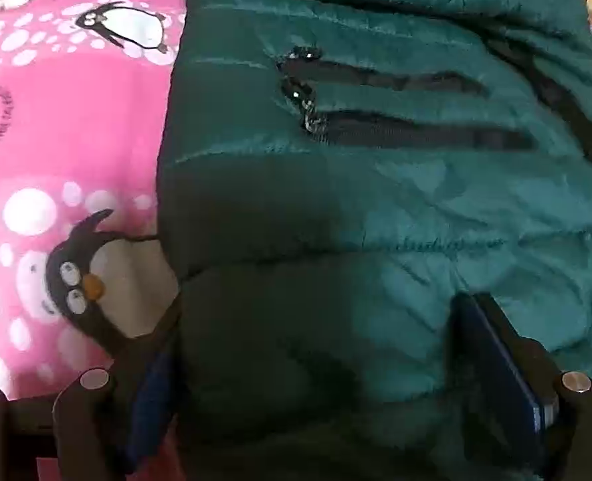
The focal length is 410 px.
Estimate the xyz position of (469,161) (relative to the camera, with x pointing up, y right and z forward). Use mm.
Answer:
(28, 64, 139)

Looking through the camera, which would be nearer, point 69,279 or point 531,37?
point 69,279

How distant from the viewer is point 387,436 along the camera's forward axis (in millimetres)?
90

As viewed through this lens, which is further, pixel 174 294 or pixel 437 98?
pixel 437 98

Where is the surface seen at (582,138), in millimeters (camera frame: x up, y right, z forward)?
(53, 155, 179)

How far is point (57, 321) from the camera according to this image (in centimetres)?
10.0

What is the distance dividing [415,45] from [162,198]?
152mm

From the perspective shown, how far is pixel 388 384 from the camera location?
0.095 metres

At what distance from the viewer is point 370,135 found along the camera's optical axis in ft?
0.454

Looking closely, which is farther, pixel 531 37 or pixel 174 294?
pixel 531 37

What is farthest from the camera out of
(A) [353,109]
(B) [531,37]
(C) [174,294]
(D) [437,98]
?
(B) [531,37]

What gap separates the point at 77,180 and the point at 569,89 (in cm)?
30.0

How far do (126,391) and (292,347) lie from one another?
3.9 centimetres

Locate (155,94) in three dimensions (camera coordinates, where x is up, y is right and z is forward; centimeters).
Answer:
(5.8, -5.9, 15.4)

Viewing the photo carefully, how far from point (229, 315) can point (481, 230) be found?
3.21 inches

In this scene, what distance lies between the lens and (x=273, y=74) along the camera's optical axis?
0.478ft

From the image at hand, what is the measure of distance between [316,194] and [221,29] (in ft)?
0.313

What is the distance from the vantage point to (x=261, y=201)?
112mm

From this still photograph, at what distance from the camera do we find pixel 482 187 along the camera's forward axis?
13.2 cm

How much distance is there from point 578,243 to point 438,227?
0.066 meters

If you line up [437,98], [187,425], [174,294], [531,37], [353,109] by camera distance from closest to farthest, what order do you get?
[187,425], [174,294], [353,109], [437,98], [531,37]

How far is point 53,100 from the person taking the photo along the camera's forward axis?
0.135 metres

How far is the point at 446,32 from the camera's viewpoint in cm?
21.2
